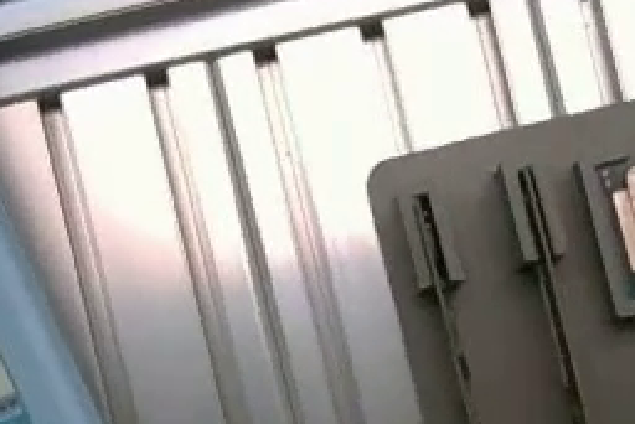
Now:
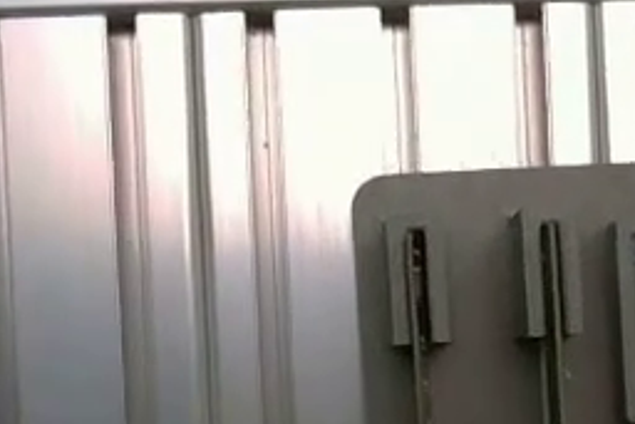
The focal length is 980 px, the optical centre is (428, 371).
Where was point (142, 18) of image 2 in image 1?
[172, 71]
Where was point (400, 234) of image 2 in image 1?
[409, 201]
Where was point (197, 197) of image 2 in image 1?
[241, 205]
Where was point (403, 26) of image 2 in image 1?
[379, 37]
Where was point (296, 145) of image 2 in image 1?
[312, 148]
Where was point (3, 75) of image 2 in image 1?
[72, 138]
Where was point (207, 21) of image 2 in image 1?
[223, 63]
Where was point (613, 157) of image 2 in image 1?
[569, 109]
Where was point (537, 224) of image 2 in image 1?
[515, 173]
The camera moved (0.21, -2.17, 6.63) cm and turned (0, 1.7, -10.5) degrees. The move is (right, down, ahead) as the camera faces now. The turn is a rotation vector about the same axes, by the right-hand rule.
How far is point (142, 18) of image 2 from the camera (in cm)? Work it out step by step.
Same point in image 1: (172, 71)
Lens distortion: small
With the camera's turn undone = (172, 71) rotated by (0, -1.7, 10.5) degrees = (200, 24)
Shift in x = 200 - 142 = 58 px
Pixels from centre = 200 - 428 = -228 px
Depth = (focal length × move right - pixels from centre × move ahead) / shift = (980 × 0.21 - (-228) × 6.63) / 58 = (205.8 - (-1511.64)) / 58 = 1717.44 / 58 = 29.6 cm
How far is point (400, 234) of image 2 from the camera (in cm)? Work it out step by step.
Same point in image 1: (409, 201)
Lens distortion: small
With the camera's turn undone = (409, 201) rotated by (0, -1.7, 10.5) degrees = (411, 198)
Shift in y = 198 - 234 = -36 px
Pixels from centre = 198 - 371 = -173 px
Depth = (focal length × move down - pixels from centre × move ahead) / shift = (980 × (-2.17) - (-173) × 6.63) / (-36) = (-2126.6 - (-1146.99)) / (-36) = -979.61 / (-36) = 27.2 cm
